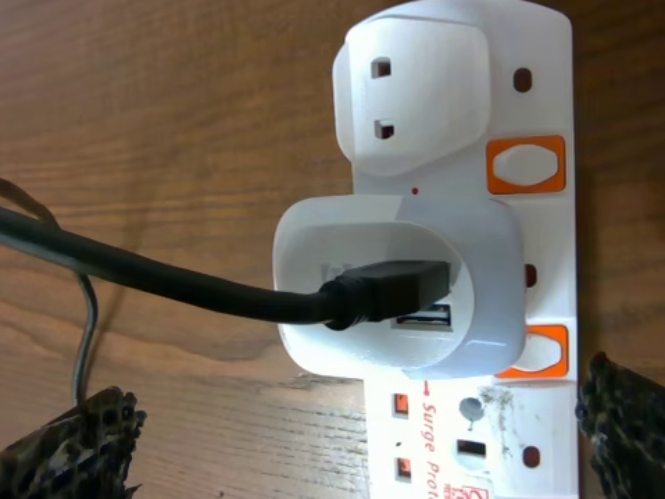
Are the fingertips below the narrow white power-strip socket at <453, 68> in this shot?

yes

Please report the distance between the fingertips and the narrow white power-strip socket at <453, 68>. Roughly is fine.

around 10 centimetres

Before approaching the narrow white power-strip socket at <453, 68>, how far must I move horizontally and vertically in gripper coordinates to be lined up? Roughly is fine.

3 centimetres to the right; 6 centimetres up

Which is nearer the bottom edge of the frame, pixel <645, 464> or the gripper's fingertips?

pixel <645, 464>

